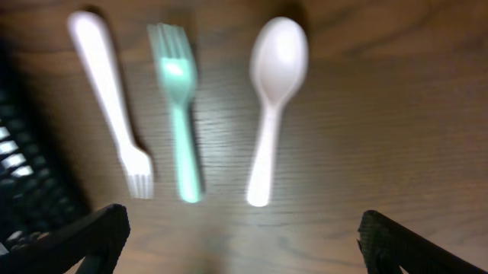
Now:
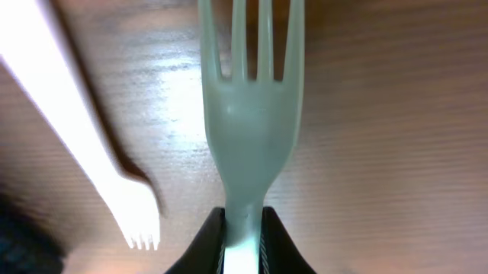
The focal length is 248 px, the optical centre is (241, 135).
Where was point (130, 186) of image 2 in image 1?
[138, 154]
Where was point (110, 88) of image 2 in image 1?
[135, 96]
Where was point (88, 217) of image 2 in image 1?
[110, 180]
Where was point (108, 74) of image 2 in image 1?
[135, 89]
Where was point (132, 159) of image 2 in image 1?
[140, 136]
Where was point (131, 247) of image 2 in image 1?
[134, 209]
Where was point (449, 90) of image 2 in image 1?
[295, 103]
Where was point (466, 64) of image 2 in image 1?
[297, 90]
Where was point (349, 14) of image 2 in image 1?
[237, 66]
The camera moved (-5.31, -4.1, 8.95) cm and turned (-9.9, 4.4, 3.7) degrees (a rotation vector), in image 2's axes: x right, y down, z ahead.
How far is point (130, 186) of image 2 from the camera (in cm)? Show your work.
Same point in image 1: (138, 154)
Lens distortion: small
With the camera's turn undone = (138, 154) rotated by (9.9, -4.4, -3.7) degrees = (115, 118)
Disparity in y = 118 - 186 = -68 px
Pixels from centre = 118 - 135 = -17 px
Depth = (focal length × move down - pixels from centre × move ahead) / disparity = (248 × (-4.1) - (-17) × 8.95) / (-68) = (-1016.8 - (-152.15)) / (-68) = -864.65 / (-68) = 12.7 cm
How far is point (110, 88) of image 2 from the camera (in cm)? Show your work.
Same point in image 1: (135, 96)
Lens distortion: small
With the camera's turn undone = (135, 96) rotated by (9.9, -4.4, -3.7) degrees = (103, 56)
Disparity in y = 56 - 88 = -32 px
Pixels from centre = 56 - 135 = -79 px
Depth = (focal length × move down - pixels from centre × move ahead) / disparity = (248 × (-4.1) - (-79) × 8.95) / (-32) = (-1016.8 - (-707.05)) / (-32) = -309.75 / (-32) = 9.7 cm
